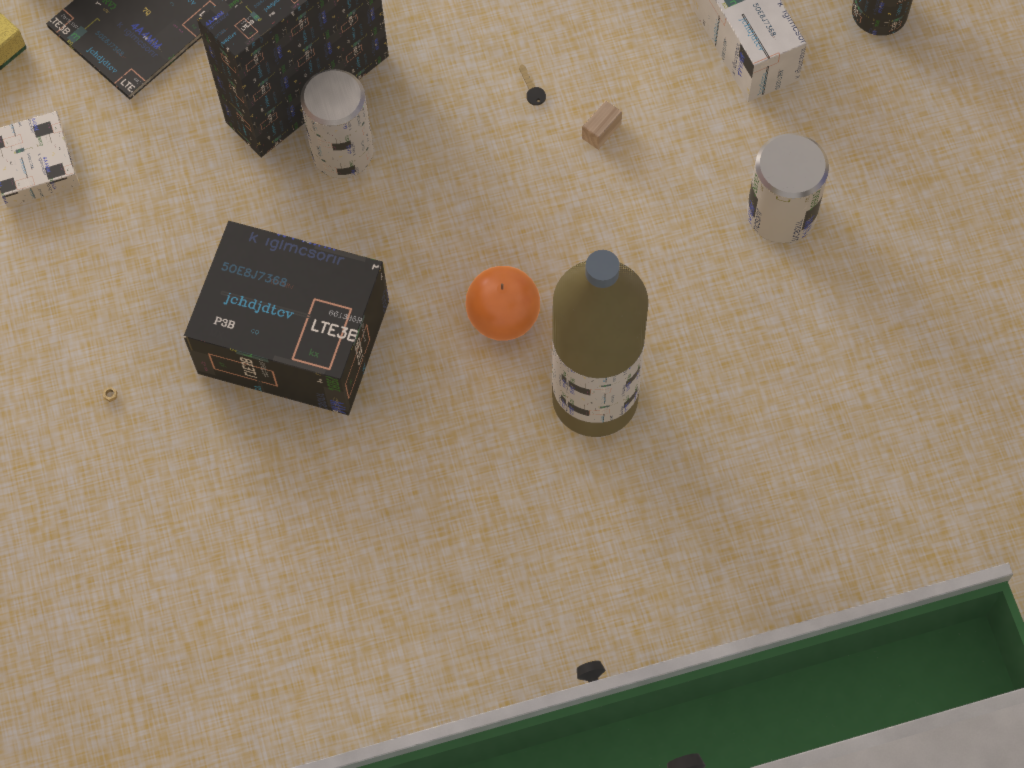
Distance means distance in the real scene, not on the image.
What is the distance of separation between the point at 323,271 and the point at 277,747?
1.538 ft

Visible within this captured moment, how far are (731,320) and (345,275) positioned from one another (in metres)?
0.403

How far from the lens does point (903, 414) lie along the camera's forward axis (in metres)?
2.175

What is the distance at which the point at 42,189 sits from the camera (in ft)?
7.445

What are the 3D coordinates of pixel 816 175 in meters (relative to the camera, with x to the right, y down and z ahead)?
(0.306, -0.209, 2.157)

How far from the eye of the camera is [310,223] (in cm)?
226.8

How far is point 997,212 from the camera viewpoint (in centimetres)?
226.1

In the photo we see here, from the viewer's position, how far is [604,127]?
7.461 feet

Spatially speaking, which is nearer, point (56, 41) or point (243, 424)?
point (243, 424)

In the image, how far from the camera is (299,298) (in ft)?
6.980

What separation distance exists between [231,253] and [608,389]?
0.407m

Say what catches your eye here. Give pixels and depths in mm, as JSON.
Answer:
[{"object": "bottle", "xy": [598, 345], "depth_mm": 1956}, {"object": "box", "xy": [284, 57], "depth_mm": 2178}]

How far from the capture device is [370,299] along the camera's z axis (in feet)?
6.998

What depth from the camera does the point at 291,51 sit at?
2.179 meters

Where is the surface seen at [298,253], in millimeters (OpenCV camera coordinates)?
(-213, -130, 2146)

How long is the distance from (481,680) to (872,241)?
62.1cm

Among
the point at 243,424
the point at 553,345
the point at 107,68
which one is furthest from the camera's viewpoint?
the point at 107,68
